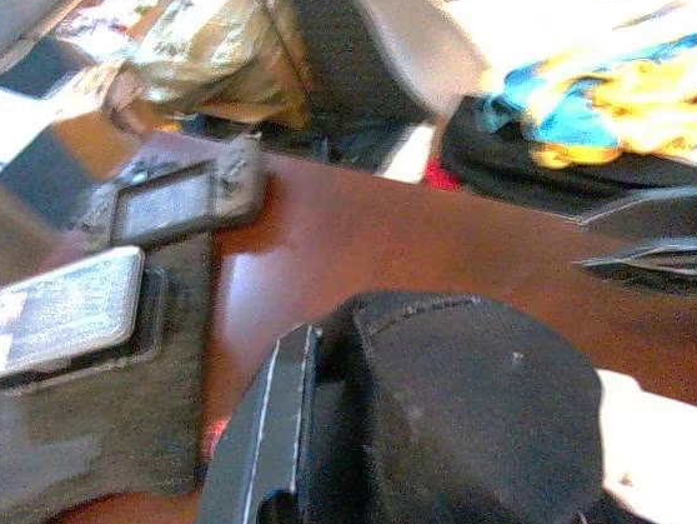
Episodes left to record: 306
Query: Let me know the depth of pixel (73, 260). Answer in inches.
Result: 19.1 inches
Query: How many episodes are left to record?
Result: There are 306 episodes left to record.
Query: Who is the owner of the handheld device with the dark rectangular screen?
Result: The photo does not reveal who owns the device.
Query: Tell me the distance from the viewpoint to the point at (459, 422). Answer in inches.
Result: 3.1 inches
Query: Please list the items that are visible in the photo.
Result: A brown table, a handheld device with a screen, a flat silvery object, a large dark object in the foreground, and some blue and yellow material are visible.
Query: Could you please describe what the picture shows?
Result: The picture is a blurry view of a glossy brown table with a handheld device and a flat silvery object on the left, a large dark rounded object in the foreground, and blue and yellow material in the background.
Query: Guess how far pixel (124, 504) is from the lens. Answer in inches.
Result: 14.2 inches
